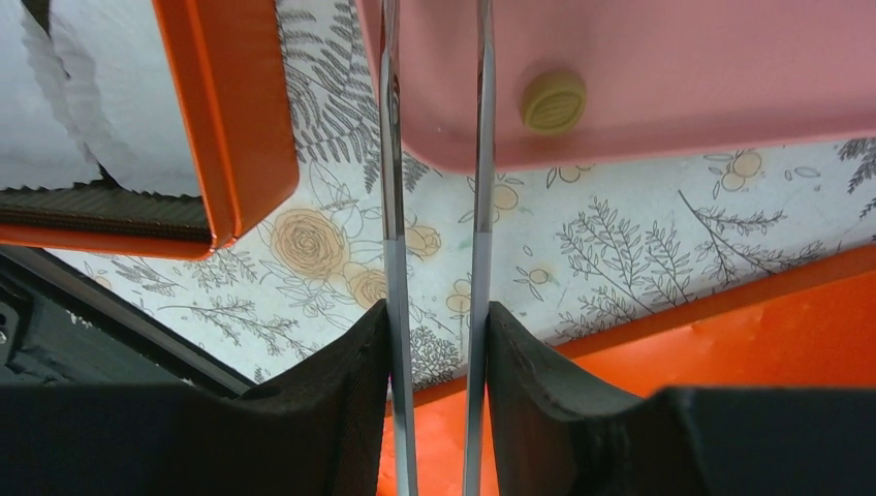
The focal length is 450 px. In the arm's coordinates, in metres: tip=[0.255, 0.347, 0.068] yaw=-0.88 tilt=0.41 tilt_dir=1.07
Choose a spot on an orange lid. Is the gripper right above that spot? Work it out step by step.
Orange lid: pixel (723, 352)
Going straight down, the gripper lands at: (463, 227)
Offset right in the picture ≈ 0.126 m
Offset up in the picture ≈ -0.058 m
Picture right, in the arm's axes = (cos(yaw), sin(yaw)) = (cos(-0.88), sin(-0.88)) = (0.637, -0.771)
Picture up, in the arm's axes = (-sin(yaw), cos(yaw)) = (0.771, 0.637)
Move = offset right × picture right + offset up × picture up = 0.126 × (0.637, -0.771) + (-0.058) × (0.771, 0.637) = (0.036, -0.134) m
New position = tip + move = (0.255, 0.347) + (0.036, -0.134) = (0.291, 0.213) m
Distance to move = √(0.036² + (-0.134)²) = 0.139 m
Lined up (within 0.02 m)? 0.139 ≥ 0.02, so no
